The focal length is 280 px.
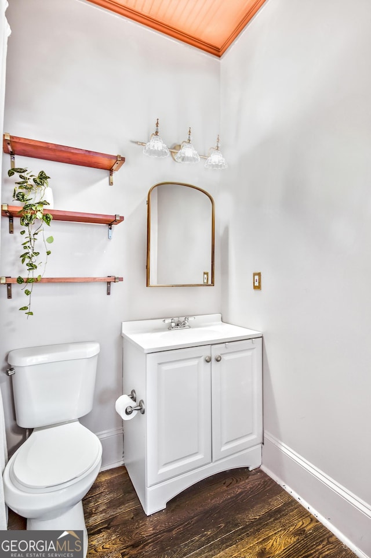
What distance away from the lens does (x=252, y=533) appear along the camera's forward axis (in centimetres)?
133

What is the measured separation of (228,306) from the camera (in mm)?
2184

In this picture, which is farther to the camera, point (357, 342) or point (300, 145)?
point (300, 145)

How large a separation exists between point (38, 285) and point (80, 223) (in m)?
0.45

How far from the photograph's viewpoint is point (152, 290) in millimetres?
1993

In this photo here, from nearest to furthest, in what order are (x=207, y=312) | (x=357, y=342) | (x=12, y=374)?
(x=357, y=342) < (x=12, y=374) < (x=207, y=312)

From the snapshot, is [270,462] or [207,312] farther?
[207,312]

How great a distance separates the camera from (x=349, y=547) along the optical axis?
1.25 m

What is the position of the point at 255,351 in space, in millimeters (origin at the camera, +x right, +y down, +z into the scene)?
(452, 461, 1792)

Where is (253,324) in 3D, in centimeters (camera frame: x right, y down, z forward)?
(46, 31, 192)

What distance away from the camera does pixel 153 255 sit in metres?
1.94

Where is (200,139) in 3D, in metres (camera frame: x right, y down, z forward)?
(0.12, -1.10, 2.20)

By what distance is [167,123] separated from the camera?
206 cm

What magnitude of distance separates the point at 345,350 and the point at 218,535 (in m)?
1.06

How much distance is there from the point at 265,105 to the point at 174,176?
75cm

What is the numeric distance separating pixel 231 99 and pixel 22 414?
2524 mm

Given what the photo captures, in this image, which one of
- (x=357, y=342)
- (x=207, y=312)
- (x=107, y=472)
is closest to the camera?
(x=357, y=342)

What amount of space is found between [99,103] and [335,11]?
138 centimetres

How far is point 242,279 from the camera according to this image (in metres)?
2.02

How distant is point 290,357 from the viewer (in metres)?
1.61

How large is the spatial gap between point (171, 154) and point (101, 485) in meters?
2.21

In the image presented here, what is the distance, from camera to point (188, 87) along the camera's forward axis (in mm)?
2158
